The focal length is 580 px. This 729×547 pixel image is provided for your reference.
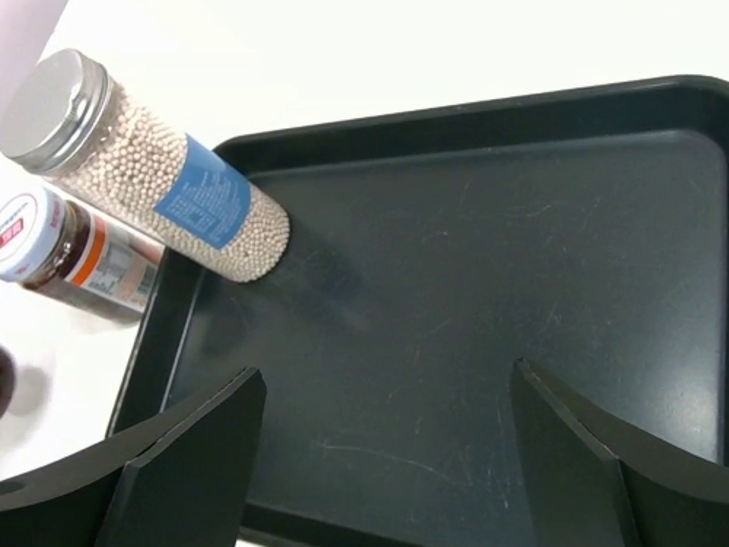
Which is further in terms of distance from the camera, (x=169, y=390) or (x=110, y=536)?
(x=169, y=390)

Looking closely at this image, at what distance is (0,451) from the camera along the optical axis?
1.427 ft

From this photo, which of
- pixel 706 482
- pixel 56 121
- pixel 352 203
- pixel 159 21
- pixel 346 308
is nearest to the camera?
pixel 706 482

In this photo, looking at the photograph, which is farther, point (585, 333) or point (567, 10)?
point (567, 10)

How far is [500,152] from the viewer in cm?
31.8

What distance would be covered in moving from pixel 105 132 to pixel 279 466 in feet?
0.61

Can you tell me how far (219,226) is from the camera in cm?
32.5

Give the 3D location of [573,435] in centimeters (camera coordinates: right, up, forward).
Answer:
(3.5, -2.7, 9.2)

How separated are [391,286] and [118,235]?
190 millimetres

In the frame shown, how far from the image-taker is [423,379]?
28.9 cm

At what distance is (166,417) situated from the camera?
0.355 ft

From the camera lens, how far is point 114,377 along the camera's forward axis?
0.40 m

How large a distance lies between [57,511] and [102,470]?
0.02 m

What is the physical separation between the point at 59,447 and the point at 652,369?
15.11 inches

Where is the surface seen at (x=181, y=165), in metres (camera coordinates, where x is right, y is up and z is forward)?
(-0.091, 0.054, 0.297)

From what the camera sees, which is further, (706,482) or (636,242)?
(636,242)

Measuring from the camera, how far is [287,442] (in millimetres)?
314

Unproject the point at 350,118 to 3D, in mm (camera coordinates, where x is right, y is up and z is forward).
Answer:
(-9, 102, 389)

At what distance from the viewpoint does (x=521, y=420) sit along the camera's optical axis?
134 millimetres

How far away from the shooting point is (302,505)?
294mm

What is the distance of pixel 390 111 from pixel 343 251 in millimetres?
99

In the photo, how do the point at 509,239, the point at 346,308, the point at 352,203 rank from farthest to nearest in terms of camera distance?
1. the point at 352,203
2. the point at 346,308
3. the point at 509,239

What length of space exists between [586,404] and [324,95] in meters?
0.35
